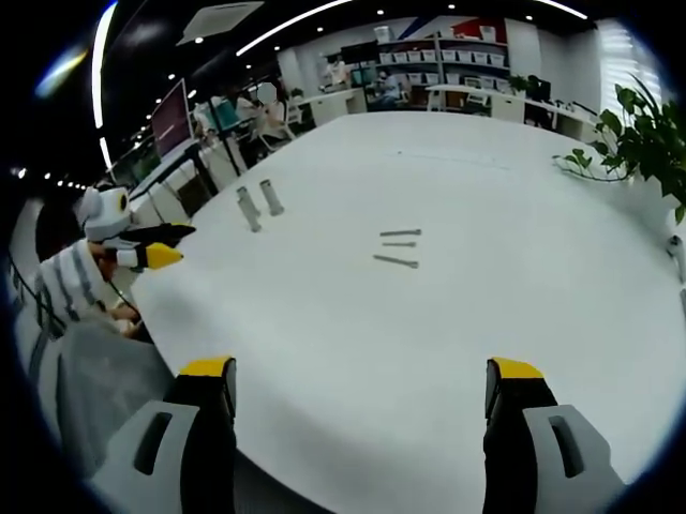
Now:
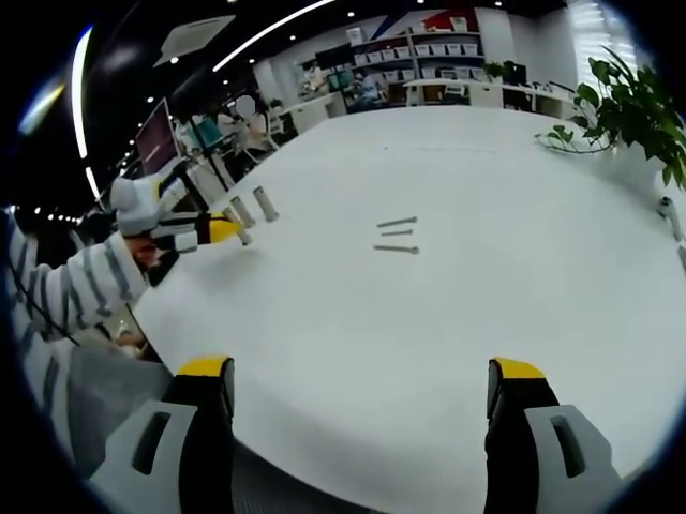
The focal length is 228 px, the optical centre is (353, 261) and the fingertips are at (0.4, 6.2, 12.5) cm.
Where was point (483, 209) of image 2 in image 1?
[491, 227]
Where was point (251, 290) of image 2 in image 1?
[250, 284]
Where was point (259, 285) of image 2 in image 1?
[259, 279]
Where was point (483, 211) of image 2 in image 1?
[490, 229]
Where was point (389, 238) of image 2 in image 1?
[390, 249]
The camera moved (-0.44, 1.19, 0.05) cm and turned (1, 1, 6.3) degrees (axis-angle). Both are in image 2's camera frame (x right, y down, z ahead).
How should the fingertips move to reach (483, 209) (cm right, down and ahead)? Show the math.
Match in image 1: (491, 227)
Lens distortion: too large to triangulate
Estimated depth ~ 26.7 cm
Right of the camera ~ 17.6 cm
Down from the camera ~ -7.1 cm
Offset = (right, down, depth) - fingertips = (17.6, -7.1, 26.7) - (0.4, 6.2, 12.5) = (17.2, -13.3, 14.2) cm
Is that point where the fingertips would close? no
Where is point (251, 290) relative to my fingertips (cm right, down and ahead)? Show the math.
Match in image 1: (250, 284)
Lens distortion: small
Corrected for the turn = (250, 284) rotated by (-1, -1, -6.3) degrees = (248, 300)
Disparity in y = 300 - 290 = 10 px
Pixels from centre = 300 - 261 = 39 px
Depth = (focal length * move down - pixels from centre * move ahead) / disparity = (228 * 1.19 - 39 * 0.05) / 10 = (271.32 - 1.95) / 10 = 269.37 / 10 = 26.9 cm
Right of the camera ~ -13.2 cm
Down from the camera ~ 3.7 cm
Offset = (right, down, depth) - fingertips = (-13.2, 3.7, 26.9) - (0.4, 6.2, 12.5) = (-13.6, -2.5, 14.4) cm
Is that point where the fingertips would close? no
